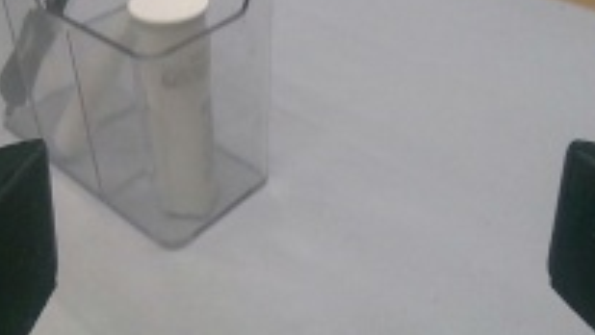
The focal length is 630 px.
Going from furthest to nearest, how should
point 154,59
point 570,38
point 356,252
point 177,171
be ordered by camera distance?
point 570,38 > point 356,252 > point 177,171 > point 154,59

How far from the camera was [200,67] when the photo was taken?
0.200 m

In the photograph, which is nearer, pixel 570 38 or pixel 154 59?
pixel 154 59

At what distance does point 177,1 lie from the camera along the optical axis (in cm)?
20.2

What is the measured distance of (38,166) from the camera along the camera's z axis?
83 millimetres

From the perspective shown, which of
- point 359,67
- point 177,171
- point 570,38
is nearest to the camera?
point 177,171

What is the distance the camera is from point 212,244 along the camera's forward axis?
0.802 feet

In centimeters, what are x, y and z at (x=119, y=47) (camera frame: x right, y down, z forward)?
(-5.5, -3.7, 18.7)

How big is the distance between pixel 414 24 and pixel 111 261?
0.797 ft

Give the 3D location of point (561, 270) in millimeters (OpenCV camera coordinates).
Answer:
(38, 15, 96)

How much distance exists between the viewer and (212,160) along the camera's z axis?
23.1cm

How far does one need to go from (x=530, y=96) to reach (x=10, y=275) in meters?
0.306

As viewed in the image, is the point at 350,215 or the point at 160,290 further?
the point at 350,215

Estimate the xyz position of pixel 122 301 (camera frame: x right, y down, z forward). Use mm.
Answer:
(-62, 48, 221)

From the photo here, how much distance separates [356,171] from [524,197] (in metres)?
0.070

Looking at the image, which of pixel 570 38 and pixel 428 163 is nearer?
pixel 428 163

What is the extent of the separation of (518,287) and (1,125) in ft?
0.783

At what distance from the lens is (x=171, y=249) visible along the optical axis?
0.789 feet

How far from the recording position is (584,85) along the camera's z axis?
345mm

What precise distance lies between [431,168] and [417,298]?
2.91 inches

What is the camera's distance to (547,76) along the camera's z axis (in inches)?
13.77

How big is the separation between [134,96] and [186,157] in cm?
3.1

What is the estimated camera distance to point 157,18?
0.194 m
